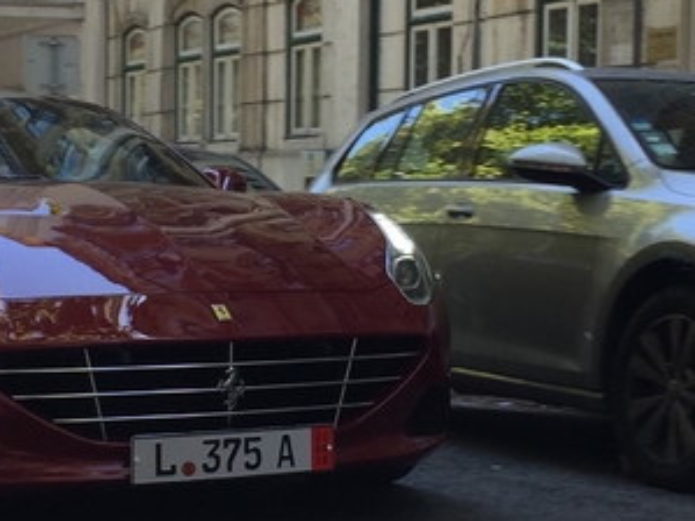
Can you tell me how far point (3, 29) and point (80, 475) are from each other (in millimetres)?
27157

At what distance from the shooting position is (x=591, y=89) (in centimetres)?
721

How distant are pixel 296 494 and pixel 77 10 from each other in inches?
945

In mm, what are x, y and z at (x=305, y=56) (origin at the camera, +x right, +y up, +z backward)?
(-522, 2533, -22226)

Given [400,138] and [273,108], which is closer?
[400,138]

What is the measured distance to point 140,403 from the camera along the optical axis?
4.89m

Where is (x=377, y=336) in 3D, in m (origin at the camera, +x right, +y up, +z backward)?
(0.09, -0.22, -5.23)

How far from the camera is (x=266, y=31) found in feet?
75.3

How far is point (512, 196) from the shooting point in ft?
23.9

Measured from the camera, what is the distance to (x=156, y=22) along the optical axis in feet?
86.1

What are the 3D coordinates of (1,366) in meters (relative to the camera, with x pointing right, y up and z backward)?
(-0.93, -0.28, -4.76)

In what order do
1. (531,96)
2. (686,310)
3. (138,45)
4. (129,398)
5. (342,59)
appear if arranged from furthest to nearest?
(138,45)
(342,59)
(531,96)
(686,310)
(129,398)

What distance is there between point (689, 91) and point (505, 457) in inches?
65.7

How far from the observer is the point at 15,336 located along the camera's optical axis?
187 inches

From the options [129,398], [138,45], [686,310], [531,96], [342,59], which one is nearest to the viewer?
[129,398]

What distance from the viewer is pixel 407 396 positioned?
5.34m

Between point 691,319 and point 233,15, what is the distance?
1851cm

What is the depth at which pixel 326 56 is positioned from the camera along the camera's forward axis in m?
21.2

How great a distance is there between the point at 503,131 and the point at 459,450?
138cm

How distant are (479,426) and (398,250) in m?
2.81

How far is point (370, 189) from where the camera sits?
8391 millimetres

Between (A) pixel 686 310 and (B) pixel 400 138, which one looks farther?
(B) pixel 400 138

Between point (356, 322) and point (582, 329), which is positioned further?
point (582, 329)
